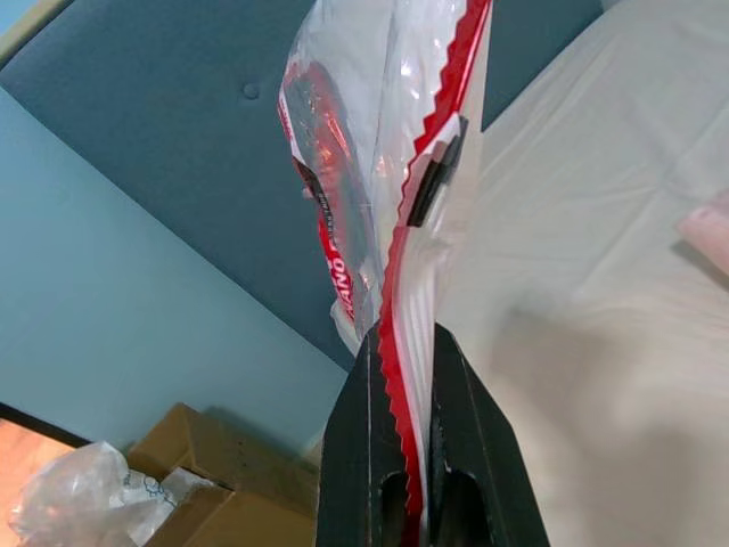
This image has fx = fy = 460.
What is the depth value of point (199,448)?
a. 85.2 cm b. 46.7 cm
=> a
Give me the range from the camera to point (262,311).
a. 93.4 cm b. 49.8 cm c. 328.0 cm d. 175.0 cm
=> a
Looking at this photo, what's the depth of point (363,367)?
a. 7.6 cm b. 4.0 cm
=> a
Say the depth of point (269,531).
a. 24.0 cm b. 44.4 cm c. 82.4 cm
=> c
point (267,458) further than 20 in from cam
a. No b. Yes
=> b
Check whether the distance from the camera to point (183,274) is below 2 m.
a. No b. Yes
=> b
